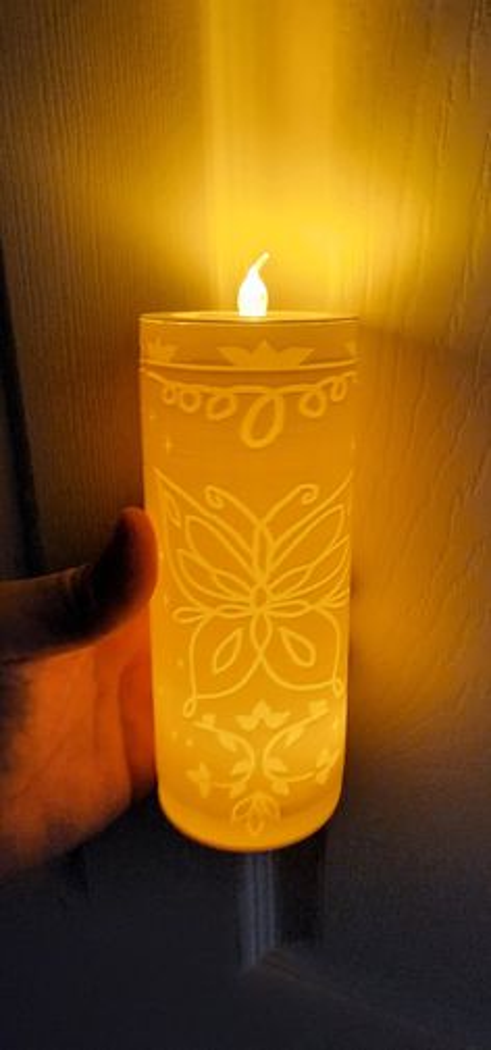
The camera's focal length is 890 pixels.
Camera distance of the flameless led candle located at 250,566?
29.8 centimetres

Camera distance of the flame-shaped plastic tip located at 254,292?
30.3 centimetres

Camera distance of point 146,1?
31.9 centimetres

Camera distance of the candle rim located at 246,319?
28.6 centimetres

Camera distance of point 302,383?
28.2 centimetres

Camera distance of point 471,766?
38.9 centimetres

